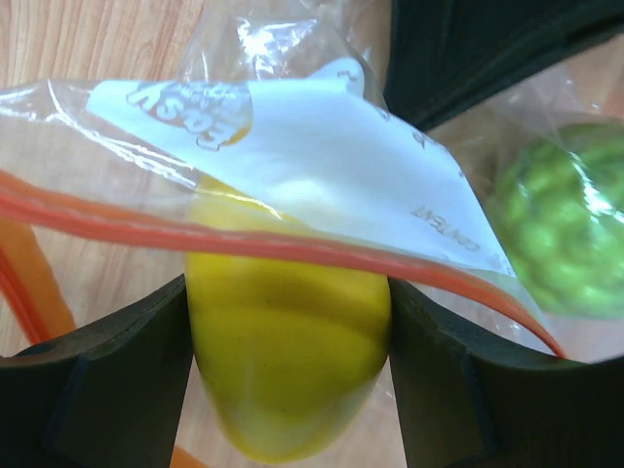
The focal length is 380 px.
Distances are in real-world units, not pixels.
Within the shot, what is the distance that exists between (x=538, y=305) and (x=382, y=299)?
73 mm

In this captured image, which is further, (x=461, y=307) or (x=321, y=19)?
(x=461, y=307)

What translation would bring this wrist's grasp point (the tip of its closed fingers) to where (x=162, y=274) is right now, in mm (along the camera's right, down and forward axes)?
(-61, 0, 23)

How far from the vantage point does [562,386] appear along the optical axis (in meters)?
0.046

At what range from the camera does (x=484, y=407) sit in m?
0.064

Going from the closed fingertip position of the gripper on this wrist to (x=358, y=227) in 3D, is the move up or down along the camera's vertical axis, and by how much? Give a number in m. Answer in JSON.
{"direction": "up", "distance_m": 0.021}

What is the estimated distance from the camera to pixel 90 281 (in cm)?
16.9

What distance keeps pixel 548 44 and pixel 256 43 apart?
0.104 meters

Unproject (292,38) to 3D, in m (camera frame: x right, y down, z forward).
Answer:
(-0.007, -0.080, 0.156)

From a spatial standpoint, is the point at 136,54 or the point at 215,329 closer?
the point at 215,329

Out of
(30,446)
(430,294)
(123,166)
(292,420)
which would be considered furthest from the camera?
(430,294)

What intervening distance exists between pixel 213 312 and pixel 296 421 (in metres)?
0.040

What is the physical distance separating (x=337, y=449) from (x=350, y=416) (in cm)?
11.3

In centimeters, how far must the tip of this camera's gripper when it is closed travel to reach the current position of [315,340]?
5.0

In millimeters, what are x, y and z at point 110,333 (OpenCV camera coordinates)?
(-45, 23, 85)

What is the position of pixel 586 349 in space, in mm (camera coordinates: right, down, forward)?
(164, 70, 221)

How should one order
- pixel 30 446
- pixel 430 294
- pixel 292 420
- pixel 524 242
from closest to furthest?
pixel 30 446, pixel 292 420, pixel 524 242, pixel 430 294

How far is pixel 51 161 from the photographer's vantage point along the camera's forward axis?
0.154m

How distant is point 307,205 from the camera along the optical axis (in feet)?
0.321

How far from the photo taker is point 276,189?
96 mm

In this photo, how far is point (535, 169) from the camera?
0.140 m

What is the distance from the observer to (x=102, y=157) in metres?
0.156

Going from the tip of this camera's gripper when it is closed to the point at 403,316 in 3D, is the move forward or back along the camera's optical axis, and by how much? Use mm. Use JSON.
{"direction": "back", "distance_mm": 35}

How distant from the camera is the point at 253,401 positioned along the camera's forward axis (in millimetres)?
105

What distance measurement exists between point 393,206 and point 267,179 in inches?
1.34

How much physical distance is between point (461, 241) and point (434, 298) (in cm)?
9.9

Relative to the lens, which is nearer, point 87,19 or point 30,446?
point 30,446
